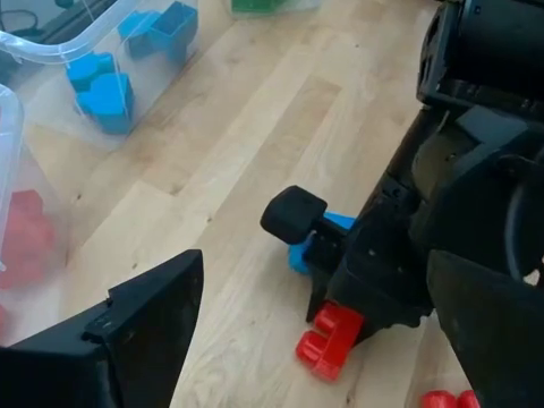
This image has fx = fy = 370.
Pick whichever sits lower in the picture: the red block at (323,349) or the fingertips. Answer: the red block at (323,349)
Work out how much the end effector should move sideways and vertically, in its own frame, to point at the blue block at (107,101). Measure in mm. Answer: left: 187, up: 30
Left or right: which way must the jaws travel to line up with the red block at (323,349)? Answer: right
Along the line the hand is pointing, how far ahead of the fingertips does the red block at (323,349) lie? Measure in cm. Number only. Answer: 15.0
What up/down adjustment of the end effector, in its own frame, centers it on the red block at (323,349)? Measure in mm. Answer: down: 160
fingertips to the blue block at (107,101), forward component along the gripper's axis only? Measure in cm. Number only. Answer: 29.7
